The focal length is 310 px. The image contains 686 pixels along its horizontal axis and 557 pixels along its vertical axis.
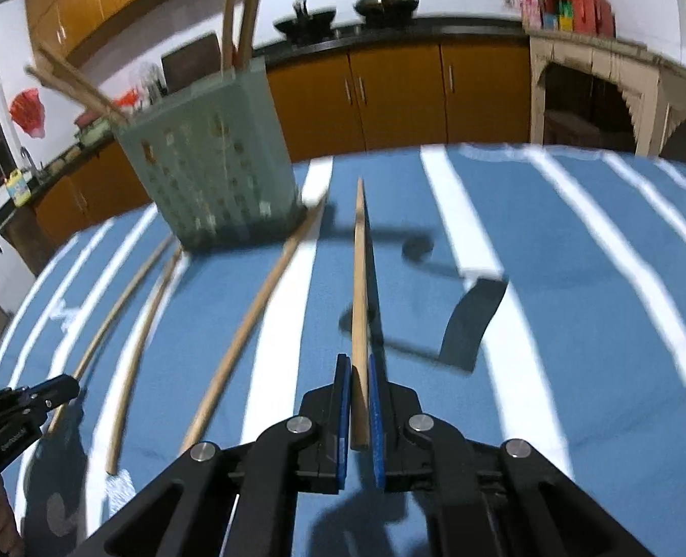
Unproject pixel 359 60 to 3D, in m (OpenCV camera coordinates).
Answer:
(0.054, -0.909, 1.073)

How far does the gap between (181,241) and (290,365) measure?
7.54 inches

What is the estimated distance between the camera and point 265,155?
0.217m

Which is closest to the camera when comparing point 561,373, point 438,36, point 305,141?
point 561,373

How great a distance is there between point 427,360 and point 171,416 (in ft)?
0.522

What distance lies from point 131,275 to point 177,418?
0.209 metres

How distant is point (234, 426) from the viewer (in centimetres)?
15.2

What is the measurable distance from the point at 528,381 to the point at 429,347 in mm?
59

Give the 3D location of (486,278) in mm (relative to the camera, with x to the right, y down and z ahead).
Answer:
(95, 0, 192)

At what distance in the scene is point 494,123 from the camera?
1.199 metres

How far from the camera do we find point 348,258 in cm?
23.4

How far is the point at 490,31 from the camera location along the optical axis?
91.3 cm

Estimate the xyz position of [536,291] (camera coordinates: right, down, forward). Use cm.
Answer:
(12.4, 0.8, 17.4)

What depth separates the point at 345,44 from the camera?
40.42 inches

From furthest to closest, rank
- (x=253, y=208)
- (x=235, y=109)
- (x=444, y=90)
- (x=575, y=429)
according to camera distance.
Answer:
1. (x=444, y=90)
2. (x=253, y=208)
3. (x=235, y=109)
4. (x=575, y=429)

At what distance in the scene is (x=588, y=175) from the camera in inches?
10.39

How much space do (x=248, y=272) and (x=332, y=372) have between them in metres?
0.121

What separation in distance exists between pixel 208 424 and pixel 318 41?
159.6cm

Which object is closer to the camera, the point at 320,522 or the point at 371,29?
the point at 320,522

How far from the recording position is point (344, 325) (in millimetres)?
189

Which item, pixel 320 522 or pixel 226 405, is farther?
pixel 226 405

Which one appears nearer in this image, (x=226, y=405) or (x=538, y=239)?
(x=226, y=405)

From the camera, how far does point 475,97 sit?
1.128 metres
